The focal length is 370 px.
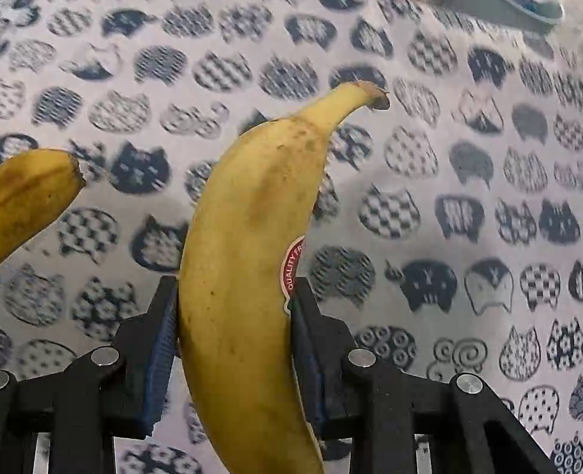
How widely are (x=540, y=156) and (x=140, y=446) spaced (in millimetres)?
335

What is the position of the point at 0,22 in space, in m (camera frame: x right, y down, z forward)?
(-0.275, -0.203, 0.226)

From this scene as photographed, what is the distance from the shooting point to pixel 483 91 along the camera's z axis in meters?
0.253

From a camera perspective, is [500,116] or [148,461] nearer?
[148,461]

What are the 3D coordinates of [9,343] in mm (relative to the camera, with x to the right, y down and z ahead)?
(-161, 69, 164)

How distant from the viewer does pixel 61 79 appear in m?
0.217

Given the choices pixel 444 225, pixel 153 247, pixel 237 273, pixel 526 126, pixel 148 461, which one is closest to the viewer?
pixel 237 273

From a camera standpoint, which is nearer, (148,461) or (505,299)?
(148,461)

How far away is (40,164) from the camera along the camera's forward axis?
0.114 metres

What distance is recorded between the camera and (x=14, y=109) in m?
0.201

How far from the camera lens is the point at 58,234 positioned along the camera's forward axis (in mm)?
192

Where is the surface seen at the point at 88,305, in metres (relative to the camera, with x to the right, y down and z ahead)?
(-0.113, 0.042, 0.184)

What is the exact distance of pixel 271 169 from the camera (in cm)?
10.2

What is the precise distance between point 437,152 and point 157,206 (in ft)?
0.625

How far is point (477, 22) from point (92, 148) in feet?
1.083

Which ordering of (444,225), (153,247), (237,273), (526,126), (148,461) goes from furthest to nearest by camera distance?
1. (526,126)
2. (444,225)
3. (153,247)
4. (148,461)
5. (237,273)

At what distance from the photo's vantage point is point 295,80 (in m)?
0.242

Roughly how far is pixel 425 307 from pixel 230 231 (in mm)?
153

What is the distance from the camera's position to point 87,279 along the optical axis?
18.9cm

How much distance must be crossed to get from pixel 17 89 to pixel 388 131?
0.277 metres

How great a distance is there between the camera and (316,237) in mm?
216

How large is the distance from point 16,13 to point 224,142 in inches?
10.11
